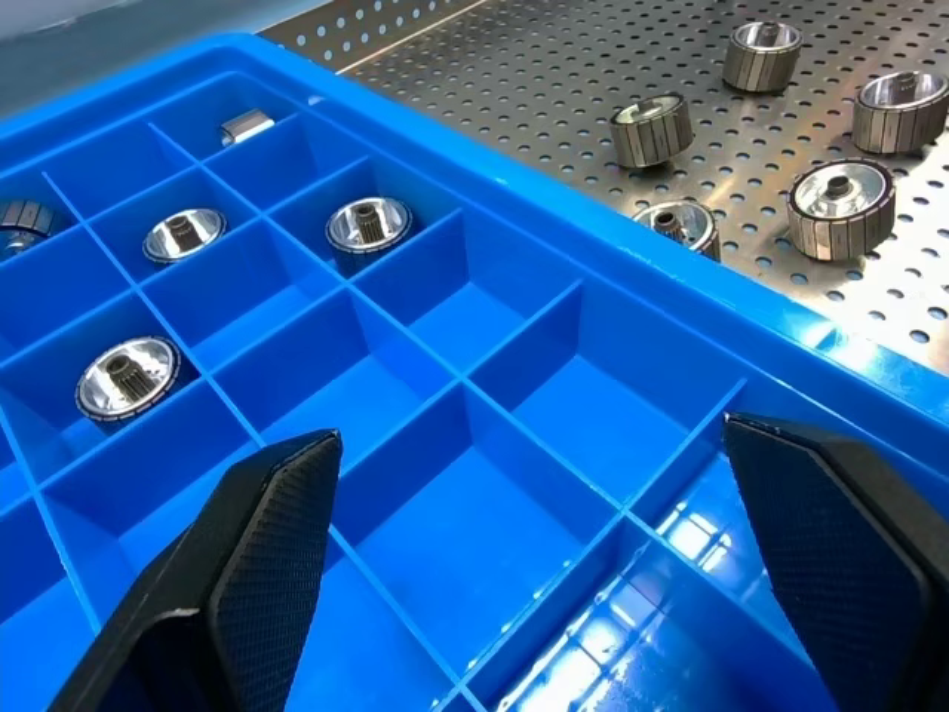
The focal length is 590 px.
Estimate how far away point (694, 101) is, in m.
0.347
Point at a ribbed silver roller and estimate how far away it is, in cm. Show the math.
Position in the image: (841, 203)
Opposite edges: (841, 160), (841, 258)
Apparent span = 258 - 160 = 98 px
Real span ≈ 4.1 cm
Depth = focal length × real span / apparent span = 590 × 4.1 / 98 = 24.7 cm
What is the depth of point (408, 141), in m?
0.212
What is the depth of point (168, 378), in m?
0.189
